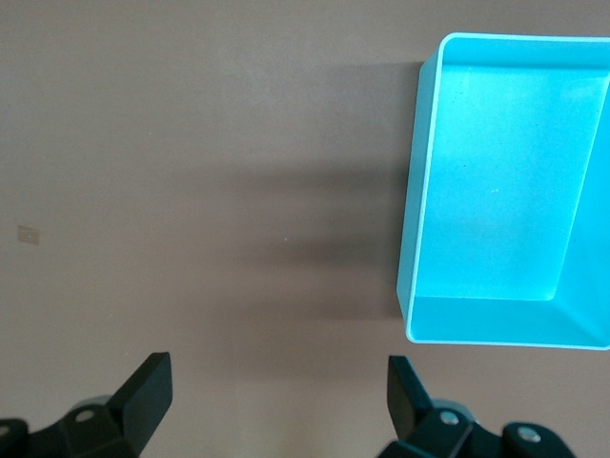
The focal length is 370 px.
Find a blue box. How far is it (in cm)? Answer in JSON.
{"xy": [505, 252], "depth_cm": 49.2}
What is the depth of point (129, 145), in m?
0.46
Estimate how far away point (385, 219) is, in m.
0.48
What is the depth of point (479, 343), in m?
0.41
